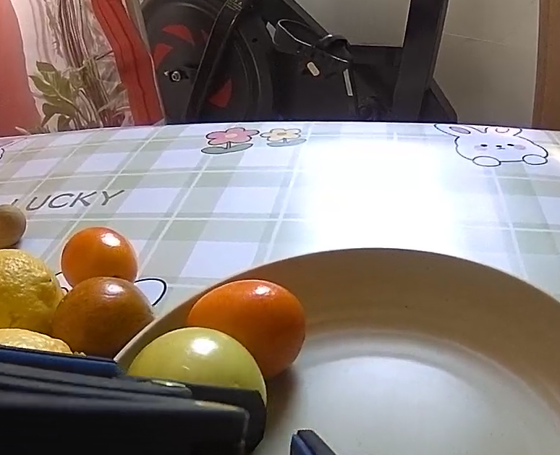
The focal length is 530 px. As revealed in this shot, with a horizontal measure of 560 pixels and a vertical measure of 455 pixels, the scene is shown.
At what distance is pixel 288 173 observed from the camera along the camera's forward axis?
0.352 meters

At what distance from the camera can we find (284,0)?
1.022 meters

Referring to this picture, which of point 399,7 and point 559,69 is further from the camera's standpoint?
point 399,7

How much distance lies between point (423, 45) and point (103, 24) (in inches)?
25.13

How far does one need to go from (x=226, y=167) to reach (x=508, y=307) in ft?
0.734

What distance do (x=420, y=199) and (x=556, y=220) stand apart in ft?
0.269

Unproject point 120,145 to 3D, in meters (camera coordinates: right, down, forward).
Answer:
(-0.130, -0.071, 0.432)

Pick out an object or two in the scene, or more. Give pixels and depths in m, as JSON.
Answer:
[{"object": "cream plate", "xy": [467, 353], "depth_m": 0.198}, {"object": "yellow-green fruit", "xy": [199, 367], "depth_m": 0.154}]

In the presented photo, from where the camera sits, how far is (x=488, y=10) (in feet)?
3.589

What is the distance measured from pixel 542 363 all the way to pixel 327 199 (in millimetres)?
168

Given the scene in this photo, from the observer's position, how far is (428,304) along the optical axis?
21.1 centimetres

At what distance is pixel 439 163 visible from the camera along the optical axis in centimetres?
34.8

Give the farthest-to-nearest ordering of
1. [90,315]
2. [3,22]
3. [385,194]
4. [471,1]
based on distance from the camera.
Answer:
[471,1] > [3,22] > [385,194] > [90,315]

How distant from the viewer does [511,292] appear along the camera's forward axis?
19.7cm

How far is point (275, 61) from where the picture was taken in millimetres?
1151

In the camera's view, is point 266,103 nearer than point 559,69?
No

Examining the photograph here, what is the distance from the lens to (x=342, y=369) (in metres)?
0.201

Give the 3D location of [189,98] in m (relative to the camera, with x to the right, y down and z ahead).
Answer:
(-0.211, -0.318, 1.281)
